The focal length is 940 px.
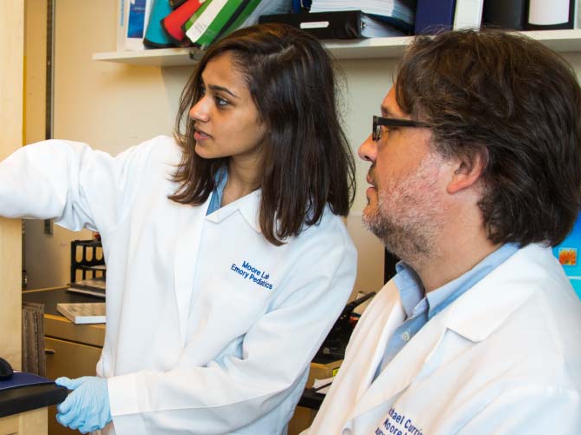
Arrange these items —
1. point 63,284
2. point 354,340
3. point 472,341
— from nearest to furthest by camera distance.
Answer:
1. point 472,341
2. point 354,340
3. point 63,284

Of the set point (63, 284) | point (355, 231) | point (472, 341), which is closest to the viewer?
point (472, 341)

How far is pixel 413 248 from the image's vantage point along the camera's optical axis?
124 cm

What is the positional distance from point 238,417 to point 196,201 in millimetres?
361

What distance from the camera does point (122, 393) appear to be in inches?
57.7

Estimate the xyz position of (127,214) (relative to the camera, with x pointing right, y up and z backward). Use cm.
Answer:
(-28, 1, -163)

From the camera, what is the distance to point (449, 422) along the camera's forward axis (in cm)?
105

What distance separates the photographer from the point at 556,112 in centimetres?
121

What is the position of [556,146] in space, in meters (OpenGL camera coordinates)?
(0.32, 0.09, -1.21)

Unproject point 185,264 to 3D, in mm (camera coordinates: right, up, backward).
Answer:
(-174, -77, -1545)

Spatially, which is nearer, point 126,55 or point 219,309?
point 219,309

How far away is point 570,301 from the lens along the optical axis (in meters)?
1.17

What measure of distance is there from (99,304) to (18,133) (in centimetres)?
109

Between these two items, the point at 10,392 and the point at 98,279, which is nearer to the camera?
the point at 10,392

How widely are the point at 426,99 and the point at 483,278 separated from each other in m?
0.24

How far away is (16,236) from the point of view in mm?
1486

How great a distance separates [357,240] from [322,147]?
98 centimetres

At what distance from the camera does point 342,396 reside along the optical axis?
52.1 inches

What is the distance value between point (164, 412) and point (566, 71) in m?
0.77

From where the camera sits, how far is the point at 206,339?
1.51m

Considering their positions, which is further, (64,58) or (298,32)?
(64,58)

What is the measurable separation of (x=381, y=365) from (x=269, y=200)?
369mm

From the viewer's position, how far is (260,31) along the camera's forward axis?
1587mm
